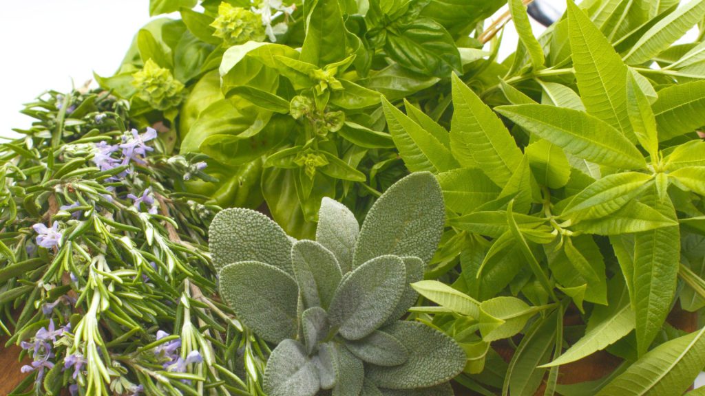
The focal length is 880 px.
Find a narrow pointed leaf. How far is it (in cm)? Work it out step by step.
Location: (577, 134)
Edges: (496, 107), (644, 161)
Size in the image = √((644 - 496)² + (161 - 107)²) = 158 px
True size ≈ 6.4 cm
Depth = focal length × true size / size in the image = 880 × 6.4 / 158 = 35.6 cm
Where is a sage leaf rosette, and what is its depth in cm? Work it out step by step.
Location: (341, 294)
Edges: (211, 248), (465, 356)
Size in the image = √((465 - 211)² + (356 - 248)²) = 276 px
True size ≈ 11.9 cm
Depth = focal length × true size / size in the image = 880 × 11.9 / 276 = 37.9 cm
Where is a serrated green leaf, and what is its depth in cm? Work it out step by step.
Location: (655, 271)
Edges: (645, 351), (655, 188)
Size in the image = √((655 - 645)² + (351 - 188)²) = 163 px
True size ≈ 6.8 cm
Depth = focal length × true size / size in the image = 880 × 6.8 / 163 = 36.7 cm
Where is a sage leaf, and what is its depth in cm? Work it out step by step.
Location: (421, 359)
Edges: (365, 373), (461, 348)
Size in the image = √((461 - 365)² + (373 - 348)²) = 99 px
True size ≈ 4.2 cm
Depth = focal length × true size / size in the image = 880 × 4.2 / 99 = 37.3 cm
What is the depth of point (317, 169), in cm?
46.0
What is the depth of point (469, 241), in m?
0.41
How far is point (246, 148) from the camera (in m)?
0.47
